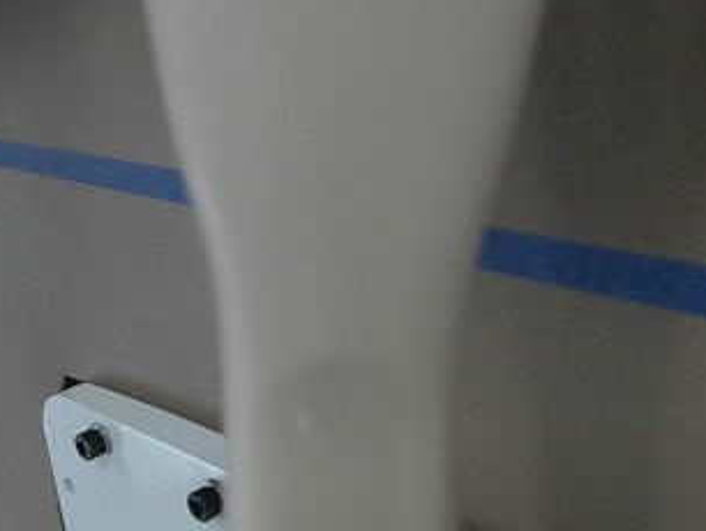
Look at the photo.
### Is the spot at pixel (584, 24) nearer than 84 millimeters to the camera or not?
no

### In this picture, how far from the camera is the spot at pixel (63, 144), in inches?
Looks like 13.3 inches.

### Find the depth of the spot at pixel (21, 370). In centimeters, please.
About 41.2 centimeters.

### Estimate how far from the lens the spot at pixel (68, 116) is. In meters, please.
That's 0.330 meters.

